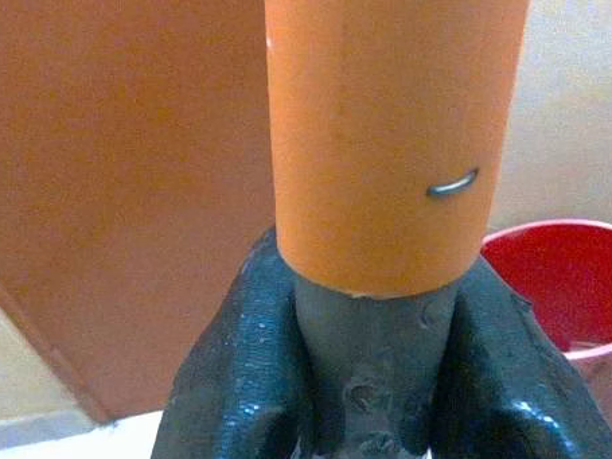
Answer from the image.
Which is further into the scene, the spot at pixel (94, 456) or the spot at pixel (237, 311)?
the spot at pixel (94, 456)

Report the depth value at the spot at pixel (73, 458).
106 cm

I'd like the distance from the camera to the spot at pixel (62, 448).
109 cm

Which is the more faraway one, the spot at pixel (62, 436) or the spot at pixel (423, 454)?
the spot at pixel (62, 436)

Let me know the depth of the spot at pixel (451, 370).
7 cm

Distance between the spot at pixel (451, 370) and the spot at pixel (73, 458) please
118 cm

